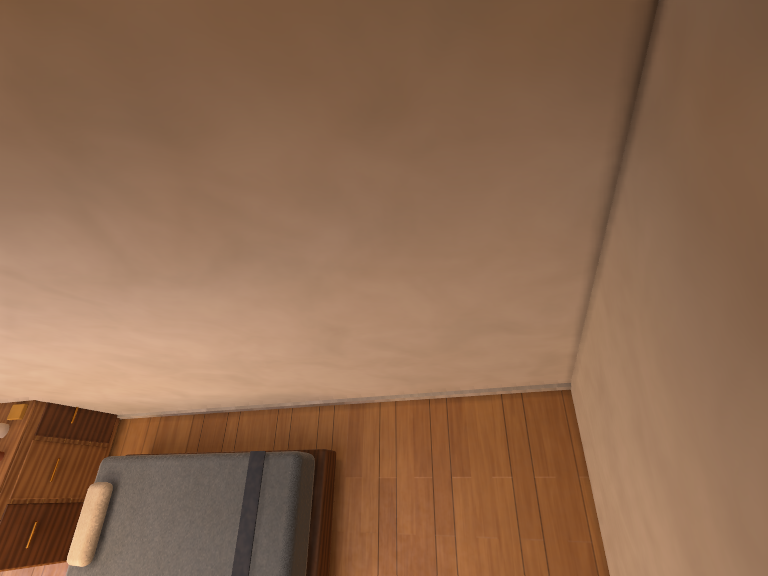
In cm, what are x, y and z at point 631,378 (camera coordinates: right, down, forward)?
(65.8, 24.1, 103.9)

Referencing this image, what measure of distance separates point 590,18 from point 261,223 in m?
0.816

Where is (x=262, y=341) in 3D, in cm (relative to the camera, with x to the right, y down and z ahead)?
(-58.2, 25.6, 187.3)

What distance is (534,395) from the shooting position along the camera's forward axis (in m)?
2.658

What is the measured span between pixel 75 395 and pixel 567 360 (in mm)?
3503

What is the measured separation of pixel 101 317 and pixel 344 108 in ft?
4.896

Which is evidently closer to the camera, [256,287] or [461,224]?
[461,224]

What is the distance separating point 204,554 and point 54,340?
1616 millimetres

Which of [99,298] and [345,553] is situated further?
[345,553]

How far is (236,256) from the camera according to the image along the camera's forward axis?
3.906 ft

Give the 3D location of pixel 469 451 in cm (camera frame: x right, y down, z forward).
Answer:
(57.9, 110.7, 264.6)

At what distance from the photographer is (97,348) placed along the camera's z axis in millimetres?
1986

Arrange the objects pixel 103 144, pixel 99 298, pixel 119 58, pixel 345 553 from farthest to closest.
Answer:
pixel 345 553 > pixel 99 298 > pixel 103 144 > pixel 119 58

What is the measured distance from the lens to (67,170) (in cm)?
87.3

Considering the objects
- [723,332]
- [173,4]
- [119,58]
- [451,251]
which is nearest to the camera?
[723,332]

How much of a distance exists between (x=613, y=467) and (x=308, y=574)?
1.993 meters

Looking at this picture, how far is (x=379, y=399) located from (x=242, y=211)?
7.272ft

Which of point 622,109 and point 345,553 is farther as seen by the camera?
point 345,553

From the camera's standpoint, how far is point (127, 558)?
104.26 inches

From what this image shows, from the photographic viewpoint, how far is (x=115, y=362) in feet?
7.234

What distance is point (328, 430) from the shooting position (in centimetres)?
306.0

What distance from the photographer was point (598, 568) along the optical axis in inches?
85.13

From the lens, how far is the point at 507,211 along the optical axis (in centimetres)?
98.9
